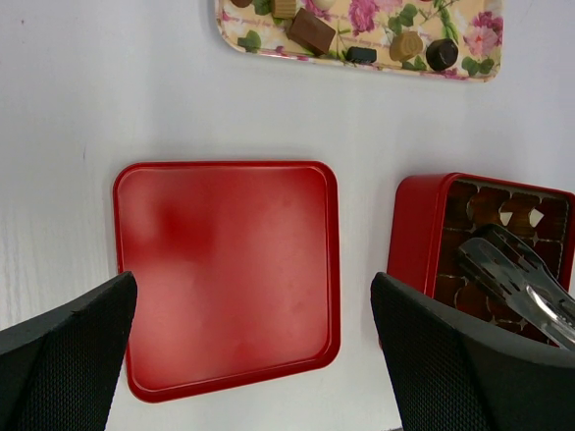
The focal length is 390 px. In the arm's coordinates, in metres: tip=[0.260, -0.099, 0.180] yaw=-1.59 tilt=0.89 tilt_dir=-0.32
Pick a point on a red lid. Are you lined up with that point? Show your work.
Red lid: at (229, 244)
Going straight down, the gripper lands at: (182, 251)
Gap right in the image ≈ 0.038 m
Gap up in the image ≈ 0.005 m
Image right, in the arm's axes = (cos(yaw), sin(yaw)) = (cos(-1.59), sin(-1.59)) = (-0.019, -1.000)
Image up, in the arm's axes = (-sin(yaw), cos(yaw)) = (1.000, -0.019)
Move = gap right * image right + gap up * image up = 0.038 * (-0.019, -1.000) + 0.005 * (1.000, -0.019) = (0.004, -0.038) m
Goal = tip + move = (0.260, -0.099) + (0.004, -0.038) = (0.264, -0.137) m
Length of the move = sqrt(0.004^2 + (-0.038)^2) = 0.038 m
Lined up (within 0.02 m)? 0.038 >= 0.02, so no
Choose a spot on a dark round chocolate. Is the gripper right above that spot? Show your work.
Dark round chocolate: at (443, 51)
Going straight down, the gripper lands at: (182, 251)
Gap right in the image ≈ 0.240 m
Gap up in the image ≈ 0.184 m
Image right, in the arm's axes = (cos(yaw), sin(yaw)) = (cos(-1.59), sin(-1.59)) = (-0.019, -1.000)
Image up, in the arm's axes = (-sin(yaw), cos(yaw)) = (1.000, -0.019)
Move = gap right * image right + gap up * image up = 0.240 * (-0.019, -1.000) + 0.184 * (1.000, -0.019) = (0.179, -0.243) m
Goal = tip + move = (0.260, -0.099) + (0.179, -0.243) = (0.439, -0.342) m
Length of the move = sqrt(0.179^2 + (-0.243)^2) = 0.302 m
Lined up (within 0.02 m)? 0.302 >= 0.02, so no
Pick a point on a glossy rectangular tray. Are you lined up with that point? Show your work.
Glossy rectangular tray: at (366, 24)
Going straight down, the gripper lands at: (182, 251)
Gap right in the image ≈ 0.161 m
Gap up in the image ≈ 0.200 m
Image right, in the arm's axes = (cos(yaw), sin(yaw)) = (cos(-1.59), sin(-1.59)) = (-0.019, -1.000)
Image up, in the arm's axes = (-sin(yaw), cos(yaw)) = (1.000, -0.019)
Move = gap right * image right + gap up * image up = 0.161 * (-0.019, -1.000) + 0.200 * (1.000, -0.019) = (0.197, -0.165) m
Goal = tip + move = (0.260, -0.099) + (0.197, -0.165) = (0.457, -0.264) m
Length of the move = sqrt(0.197^2 + (-0.165)^2) = 0.257 m
Lined up (within 0.02 m)? 0.257 >= 0.02, so no
